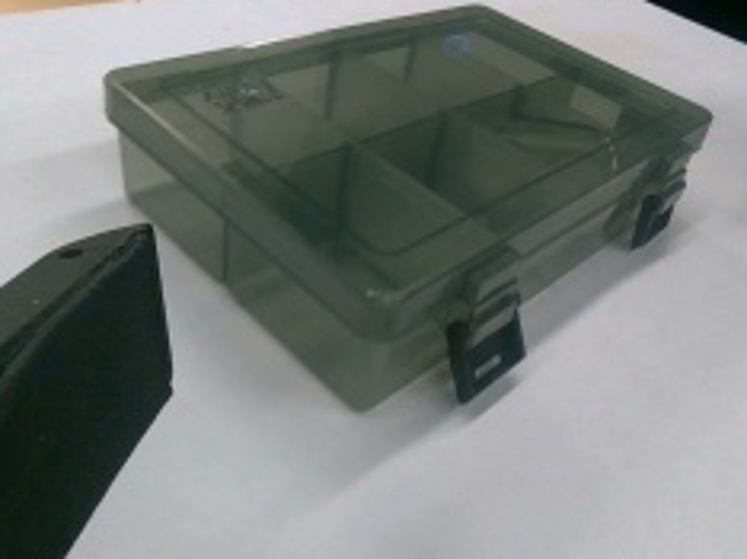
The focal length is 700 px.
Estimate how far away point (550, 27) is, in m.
0.493
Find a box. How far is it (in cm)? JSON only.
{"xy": [394, 164], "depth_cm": 21.7}
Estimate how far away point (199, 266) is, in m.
0.225
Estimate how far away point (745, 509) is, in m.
0.191
